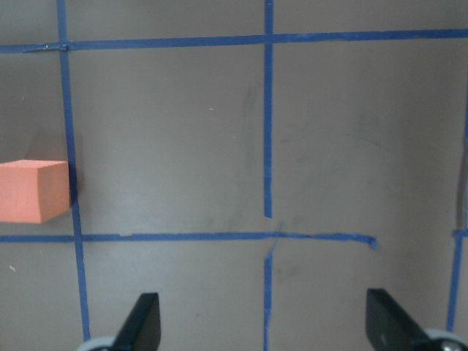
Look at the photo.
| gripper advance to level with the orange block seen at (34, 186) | 21 centimeters |
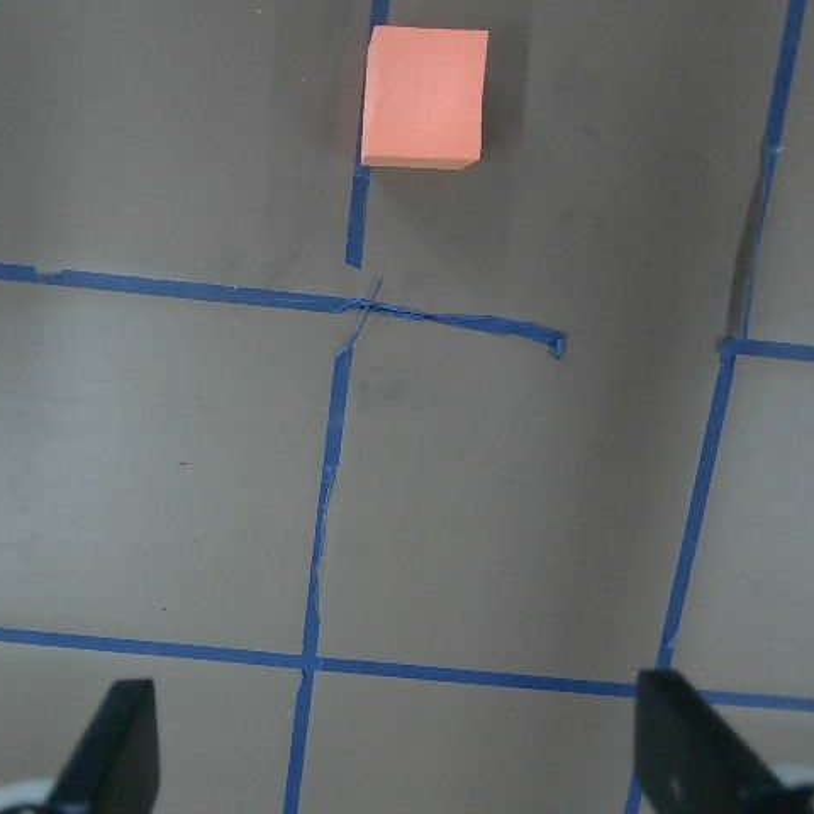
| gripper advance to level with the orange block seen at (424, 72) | 26 centimeters |
